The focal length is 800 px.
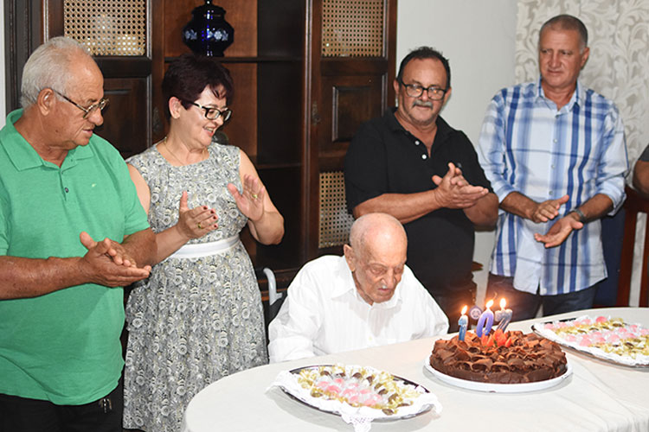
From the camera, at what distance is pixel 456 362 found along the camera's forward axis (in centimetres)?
204

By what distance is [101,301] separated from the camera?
7.34 feet

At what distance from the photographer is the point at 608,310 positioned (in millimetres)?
2793

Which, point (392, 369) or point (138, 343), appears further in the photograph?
point (138, 343)

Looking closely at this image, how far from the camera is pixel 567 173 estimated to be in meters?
3.42

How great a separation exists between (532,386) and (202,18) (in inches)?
80.8

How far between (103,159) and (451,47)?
221cm

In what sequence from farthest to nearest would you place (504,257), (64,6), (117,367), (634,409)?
(504,257) > (64,6) > (117,367) > (634,409)

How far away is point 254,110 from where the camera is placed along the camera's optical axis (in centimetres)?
375

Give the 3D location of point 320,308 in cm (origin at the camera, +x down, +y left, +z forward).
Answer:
(28, 1, 242)

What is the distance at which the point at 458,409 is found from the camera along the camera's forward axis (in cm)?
189

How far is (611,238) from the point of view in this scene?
3717 millimetres

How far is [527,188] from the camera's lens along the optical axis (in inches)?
137

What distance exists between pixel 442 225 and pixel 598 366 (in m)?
1.08

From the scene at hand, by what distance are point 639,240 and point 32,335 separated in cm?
278

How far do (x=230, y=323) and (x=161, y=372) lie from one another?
27 cm

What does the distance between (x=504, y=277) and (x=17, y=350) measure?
218cm

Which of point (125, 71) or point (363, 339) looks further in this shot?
point (125, 71)

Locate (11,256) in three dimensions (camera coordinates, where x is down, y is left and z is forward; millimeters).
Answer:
(103, 804, 2051)

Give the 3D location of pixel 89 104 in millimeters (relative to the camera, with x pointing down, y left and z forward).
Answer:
(-309, 647, 2197)

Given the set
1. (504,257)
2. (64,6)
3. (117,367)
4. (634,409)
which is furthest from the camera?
(504,257)

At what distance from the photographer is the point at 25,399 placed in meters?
2.13

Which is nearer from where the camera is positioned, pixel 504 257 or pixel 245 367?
pixel 245 367
